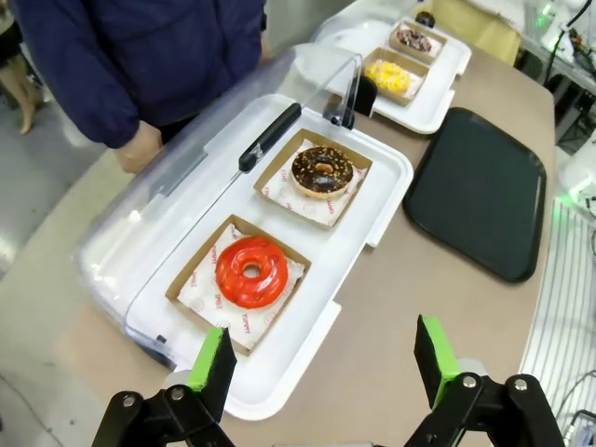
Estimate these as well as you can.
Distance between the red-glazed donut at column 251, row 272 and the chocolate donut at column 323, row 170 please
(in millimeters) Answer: 192
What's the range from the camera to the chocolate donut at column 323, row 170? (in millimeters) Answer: 505
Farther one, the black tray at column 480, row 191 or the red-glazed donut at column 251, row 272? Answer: black tray
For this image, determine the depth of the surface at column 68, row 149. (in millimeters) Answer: 1639
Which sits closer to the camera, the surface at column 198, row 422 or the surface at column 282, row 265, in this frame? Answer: surface at column 198, row 422
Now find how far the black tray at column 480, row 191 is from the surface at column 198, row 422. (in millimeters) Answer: 595
